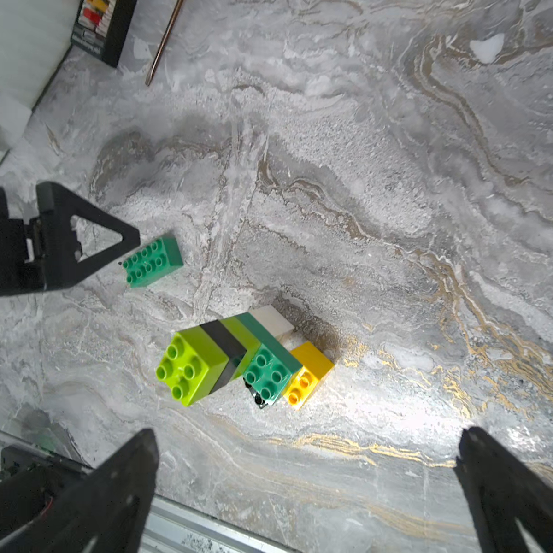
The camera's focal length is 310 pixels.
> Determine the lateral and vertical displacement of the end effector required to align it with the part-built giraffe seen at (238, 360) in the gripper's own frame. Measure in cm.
left: 5.3; down: 5.8
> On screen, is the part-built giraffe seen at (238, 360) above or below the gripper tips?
above
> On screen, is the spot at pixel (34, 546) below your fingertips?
yes
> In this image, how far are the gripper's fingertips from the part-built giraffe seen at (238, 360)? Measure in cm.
12.7
